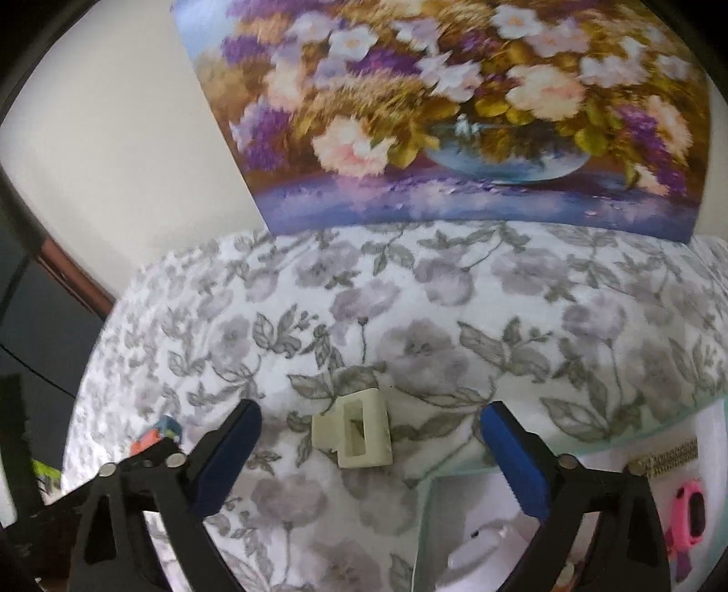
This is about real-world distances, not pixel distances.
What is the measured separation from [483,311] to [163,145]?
1.670 feet

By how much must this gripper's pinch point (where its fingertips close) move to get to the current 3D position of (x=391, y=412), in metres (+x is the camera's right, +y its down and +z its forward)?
(0.015, 0.030, 0.067)

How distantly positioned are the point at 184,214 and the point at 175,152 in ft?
0.411

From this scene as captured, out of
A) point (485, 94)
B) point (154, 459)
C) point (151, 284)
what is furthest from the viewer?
point (151, 284)

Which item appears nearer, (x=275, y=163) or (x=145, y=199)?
(x=275, y=163)

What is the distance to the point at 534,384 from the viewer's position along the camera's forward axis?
0.565 feet

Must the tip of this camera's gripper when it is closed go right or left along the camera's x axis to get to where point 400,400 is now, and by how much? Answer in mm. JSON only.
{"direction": "right", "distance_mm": 22}

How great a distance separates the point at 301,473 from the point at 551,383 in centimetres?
19.8

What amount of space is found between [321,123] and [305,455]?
303 millimetres

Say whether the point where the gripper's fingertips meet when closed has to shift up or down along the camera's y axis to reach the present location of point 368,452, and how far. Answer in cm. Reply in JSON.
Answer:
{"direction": "down", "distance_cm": 4.4}

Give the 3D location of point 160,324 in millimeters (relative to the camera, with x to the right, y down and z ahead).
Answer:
(-327, 6, 351)

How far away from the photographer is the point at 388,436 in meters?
0.174

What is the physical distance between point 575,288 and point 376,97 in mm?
248

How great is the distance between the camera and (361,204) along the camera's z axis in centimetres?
29.6

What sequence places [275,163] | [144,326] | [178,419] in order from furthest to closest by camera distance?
[144,326], [275,163], [178,419]

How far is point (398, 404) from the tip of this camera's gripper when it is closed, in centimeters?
7.5

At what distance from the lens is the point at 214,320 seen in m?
0.310

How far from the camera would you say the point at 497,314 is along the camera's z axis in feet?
0.689

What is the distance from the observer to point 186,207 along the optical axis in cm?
38.5

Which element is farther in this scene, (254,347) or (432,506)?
(254,347)

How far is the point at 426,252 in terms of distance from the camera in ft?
0.869

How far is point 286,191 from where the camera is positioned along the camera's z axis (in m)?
0.301

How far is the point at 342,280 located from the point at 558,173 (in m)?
0.249

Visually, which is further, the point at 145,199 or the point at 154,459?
the point at 145,199

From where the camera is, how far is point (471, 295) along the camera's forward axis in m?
0.226

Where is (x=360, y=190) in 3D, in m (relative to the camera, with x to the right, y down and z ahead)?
(-0.010, -0.142, 0.282)

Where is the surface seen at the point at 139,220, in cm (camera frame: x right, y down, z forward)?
(-51.5, -22.6, 44.2)
